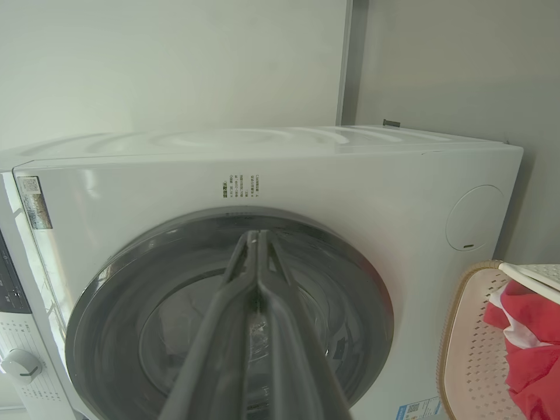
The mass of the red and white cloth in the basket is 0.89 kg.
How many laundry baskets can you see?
You can see one laundry basket.
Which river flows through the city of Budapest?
The Danube flows through Budapest.
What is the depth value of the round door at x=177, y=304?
about 0.431 m
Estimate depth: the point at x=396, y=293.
about 0.482 m
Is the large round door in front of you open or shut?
The large round door is shut.
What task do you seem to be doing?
Doing the laundry.
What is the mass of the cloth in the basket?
The cloth in the basket has a mass of 0.89 kg.
